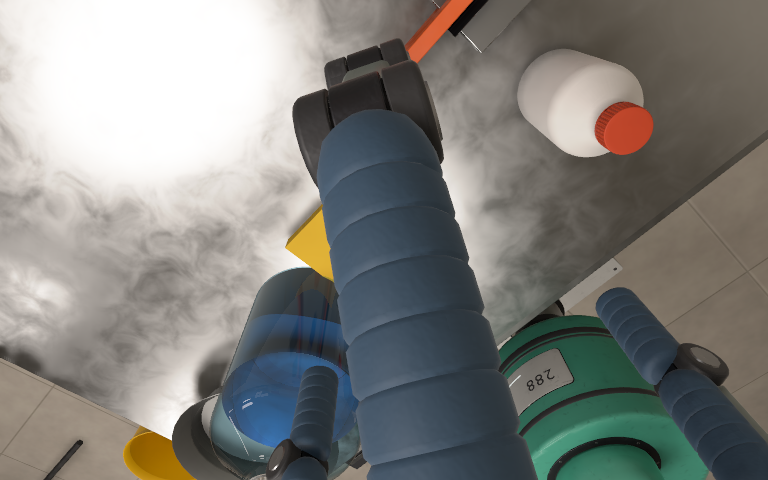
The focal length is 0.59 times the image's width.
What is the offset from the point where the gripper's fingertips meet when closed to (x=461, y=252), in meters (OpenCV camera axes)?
(-0.012, -0.010, -0.124)

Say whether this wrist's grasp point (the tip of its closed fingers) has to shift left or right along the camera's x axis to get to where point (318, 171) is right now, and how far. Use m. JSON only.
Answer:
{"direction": "left", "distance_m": 0.029}

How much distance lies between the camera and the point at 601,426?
0.752 metres

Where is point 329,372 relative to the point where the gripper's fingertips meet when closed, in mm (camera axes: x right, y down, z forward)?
(-44, 43, 18)

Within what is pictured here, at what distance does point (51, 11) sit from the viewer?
0.601 m

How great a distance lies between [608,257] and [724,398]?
73.3cm

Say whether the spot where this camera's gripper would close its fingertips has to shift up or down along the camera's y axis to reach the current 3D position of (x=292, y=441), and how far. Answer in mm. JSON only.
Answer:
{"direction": "down", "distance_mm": 60}

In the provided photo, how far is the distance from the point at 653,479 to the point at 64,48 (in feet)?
3.487

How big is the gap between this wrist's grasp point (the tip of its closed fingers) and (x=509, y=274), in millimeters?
673

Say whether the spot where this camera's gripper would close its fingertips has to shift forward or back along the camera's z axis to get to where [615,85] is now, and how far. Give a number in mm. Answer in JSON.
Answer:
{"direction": "forward", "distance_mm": 325}

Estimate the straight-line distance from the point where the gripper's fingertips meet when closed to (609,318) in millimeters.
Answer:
66

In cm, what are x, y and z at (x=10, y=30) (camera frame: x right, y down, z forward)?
(-49.4, -27.7, 61.1)

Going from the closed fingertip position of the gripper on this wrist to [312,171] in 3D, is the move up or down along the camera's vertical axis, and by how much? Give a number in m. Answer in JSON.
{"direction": "up", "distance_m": 0.021}

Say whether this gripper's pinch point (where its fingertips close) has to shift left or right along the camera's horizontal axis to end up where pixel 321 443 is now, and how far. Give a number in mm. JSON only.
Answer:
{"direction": "left", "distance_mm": 43}

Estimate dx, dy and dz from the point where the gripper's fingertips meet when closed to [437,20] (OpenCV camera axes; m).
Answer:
(0.044, -0.279, 0.388)

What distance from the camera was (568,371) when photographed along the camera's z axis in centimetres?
84.2

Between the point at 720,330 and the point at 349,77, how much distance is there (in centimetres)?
244.2

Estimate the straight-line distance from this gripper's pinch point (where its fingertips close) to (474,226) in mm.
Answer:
607

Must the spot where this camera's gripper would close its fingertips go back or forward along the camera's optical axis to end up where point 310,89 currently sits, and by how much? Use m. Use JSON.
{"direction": "forward", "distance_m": 0.481}

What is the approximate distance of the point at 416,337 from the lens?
0.141ft
